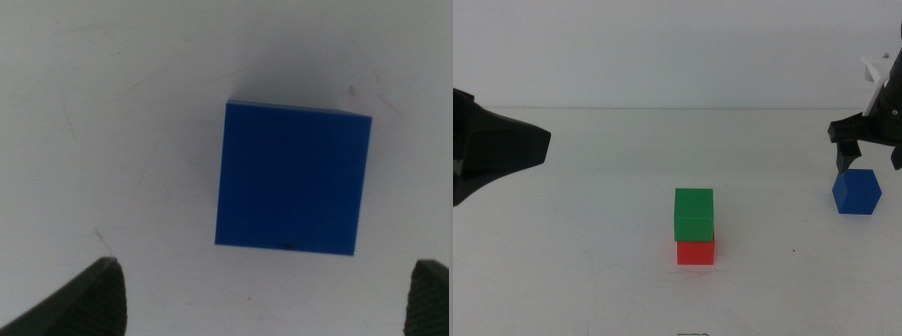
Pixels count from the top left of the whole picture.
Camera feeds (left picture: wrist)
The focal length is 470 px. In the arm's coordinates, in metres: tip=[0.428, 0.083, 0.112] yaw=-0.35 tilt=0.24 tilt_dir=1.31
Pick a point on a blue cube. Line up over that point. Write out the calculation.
Blue cube: pixel (293, 178)
Spot straight below the gripper: (264, 237)
Error right in the picture ≈ 0.010 m
Error up in the picture ≈ 0.021 m
Picture right, in the arm's axes = (cos(yaw), sin(yaw)) = (cos(-0.35), sin(-0.35)) = (0.939, -0.343)
Picture up, in the arm's axes = (-sin(yaw), cos(yaw)) = (0.343, 0.939)
Move = error right × picture right + error up × picture up = 0.010 × (0.939, -0.343) + 0.021 × (0.343, 0.939) = (0.017, 0.016) m
Target = tip + move = (0.428, 0.083) + (0.017, 0.016) = (0.445, 0.099) m
Distance to move = √(0.017² + 0.016²) = 0.023 m
Already lined up (within 0.02 m)? 0.023 ≥ 0.02, so no
